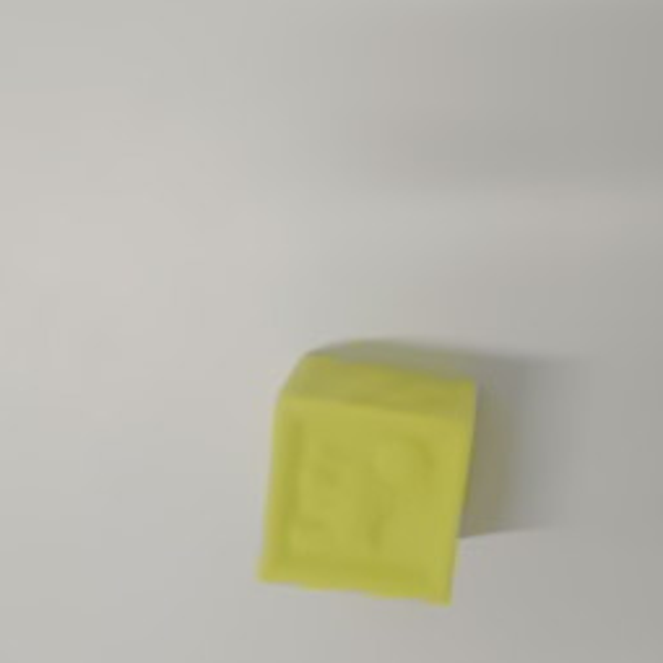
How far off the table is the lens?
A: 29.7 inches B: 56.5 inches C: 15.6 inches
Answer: C
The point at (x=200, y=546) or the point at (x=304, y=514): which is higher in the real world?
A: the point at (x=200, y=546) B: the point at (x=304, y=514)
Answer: B
